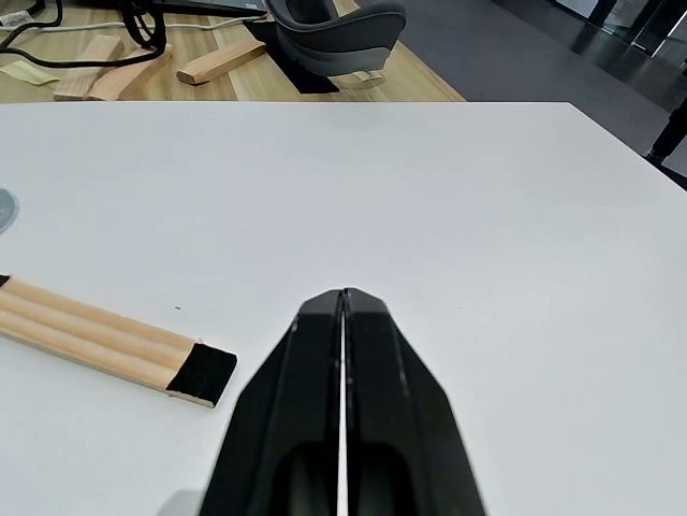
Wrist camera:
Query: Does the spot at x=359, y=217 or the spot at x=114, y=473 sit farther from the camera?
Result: the spot at x=359, y=217
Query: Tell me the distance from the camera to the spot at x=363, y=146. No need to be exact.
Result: around 0.30 m
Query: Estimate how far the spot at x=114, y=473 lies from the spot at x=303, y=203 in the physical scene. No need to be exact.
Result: around 0.18 m
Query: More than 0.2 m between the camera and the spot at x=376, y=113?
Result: yes
